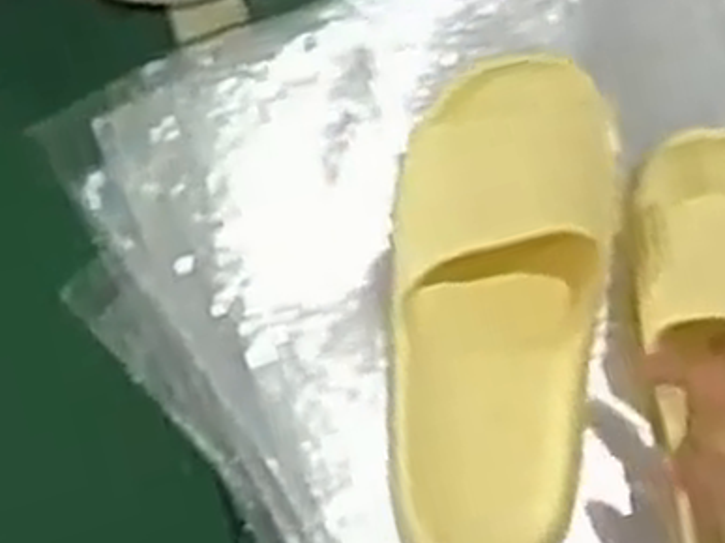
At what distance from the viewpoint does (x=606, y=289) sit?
0.709 meters

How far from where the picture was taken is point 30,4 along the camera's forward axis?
0.806 m

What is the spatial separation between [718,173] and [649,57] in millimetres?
82

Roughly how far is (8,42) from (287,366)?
24.1 centimetres

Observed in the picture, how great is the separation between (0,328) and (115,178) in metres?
0.095

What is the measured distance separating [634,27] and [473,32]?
83 millimetres

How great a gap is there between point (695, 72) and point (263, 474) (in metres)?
0.290

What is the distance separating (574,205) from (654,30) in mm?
109

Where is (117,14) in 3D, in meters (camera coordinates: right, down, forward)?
(-0.127, -0.136, 0.798)

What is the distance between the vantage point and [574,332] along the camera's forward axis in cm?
68.8

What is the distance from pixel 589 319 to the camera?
0.695 meters

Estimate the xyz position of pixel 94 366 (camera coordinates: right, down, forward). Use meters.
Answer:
(-0.129, 0.045, 0.770)

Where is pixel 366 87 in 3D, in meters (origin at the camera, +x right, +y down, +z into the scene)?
(0.002, -0.091, 0.736)

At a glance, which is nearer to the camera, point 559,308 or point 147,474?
point 559,308

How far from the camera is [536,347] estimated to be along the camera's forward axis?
2.251ft

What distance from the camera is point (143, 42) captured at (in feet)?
2.615

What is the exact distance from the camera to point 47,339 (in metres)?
0.780

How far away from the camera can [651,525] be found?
69.0 cm

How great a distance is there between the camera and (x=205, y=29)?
78.4cm
